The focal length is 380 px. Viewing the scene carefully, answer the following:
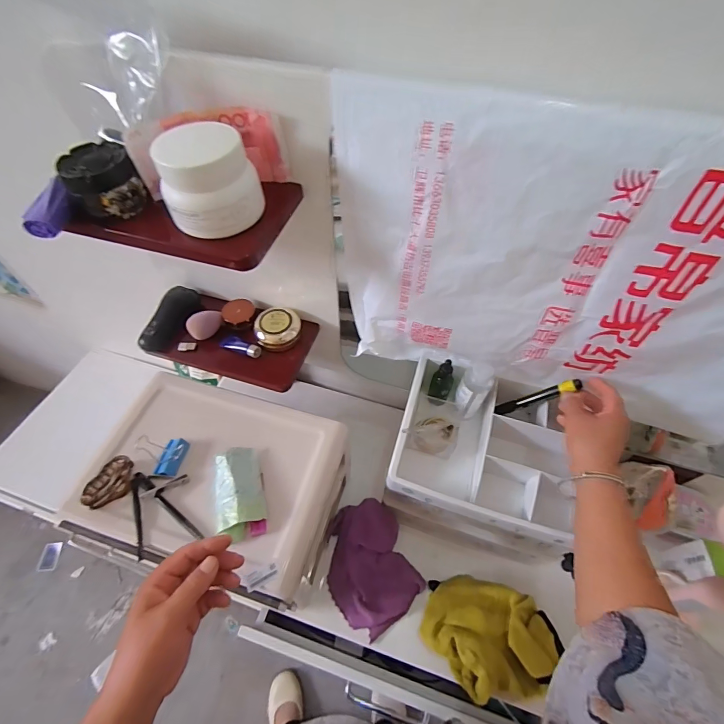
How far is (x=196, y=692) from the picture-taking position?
1.11 m

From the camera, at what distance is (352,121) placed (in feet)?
1.17

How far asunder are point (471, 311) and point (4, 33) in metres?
1.14

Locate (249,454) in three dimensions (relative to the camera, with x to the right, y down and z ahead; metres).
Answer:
(-0.154, 0.126, 0.525)

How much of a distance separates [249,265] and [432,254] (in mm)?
190

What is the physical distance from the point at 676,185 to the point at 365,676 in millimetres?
776

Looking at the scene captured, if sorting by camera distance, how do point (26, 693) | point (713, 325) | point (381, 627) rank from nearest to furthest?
point (713, 325), point (381, 627), point (26, 693)

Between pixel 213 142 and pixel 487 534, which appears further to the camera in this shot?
pixel 487 534

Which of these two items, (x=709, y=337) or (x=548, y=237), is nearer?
(x=548, y=237)

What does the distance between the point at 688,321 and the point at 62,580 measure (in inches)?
69.78

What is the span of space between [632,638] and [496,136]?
0.43 meters

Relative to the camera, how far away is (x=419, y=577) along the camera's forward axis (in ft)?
2.00

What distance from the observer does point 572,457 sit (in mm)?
445

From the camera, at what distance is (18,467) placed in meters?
0.99

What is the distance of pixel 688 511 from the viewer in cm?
64.3

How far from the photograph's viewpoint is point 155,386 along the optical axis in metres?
0.59

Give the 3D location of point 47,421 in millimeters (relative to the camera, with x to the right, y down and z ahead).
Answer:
(-854, 163, 1039)

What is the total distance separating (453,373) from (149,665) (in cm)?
46.6

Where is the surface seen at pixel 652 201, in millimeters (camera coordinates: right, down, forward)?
(245, -135, 322)

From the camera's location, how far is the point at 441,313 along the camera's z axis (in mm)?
469

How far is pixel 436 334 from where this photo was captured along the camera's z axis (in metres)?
0.50

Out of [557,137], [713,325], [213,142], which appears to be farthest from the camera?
[713,325]

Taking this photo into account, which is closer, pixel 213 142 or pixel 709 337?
pixel 213 142
